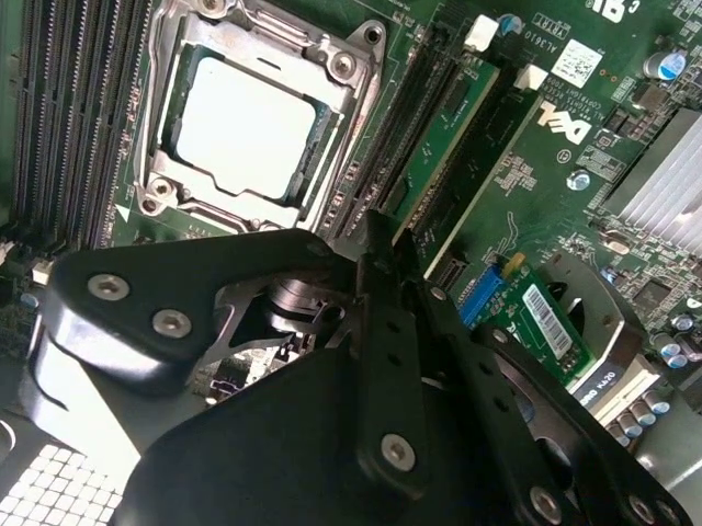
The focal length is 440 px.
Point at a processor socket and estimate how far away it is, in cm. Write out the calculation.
Pixel: (261, 103)
Endpoints: (152, 100), (357, 135)
Size in pixels = sqrt((357 - 152)^2 + (135 - 100)^2) = 208 px
Real size: about 7.6 cm
Distance from the camera = focal length * real size / size in pixels = 440 * 7.6 / 208 = 16.1 cm
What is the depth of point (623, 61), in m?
0.15
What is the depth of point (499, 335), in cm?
12.4
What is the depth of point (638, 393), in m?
0.19
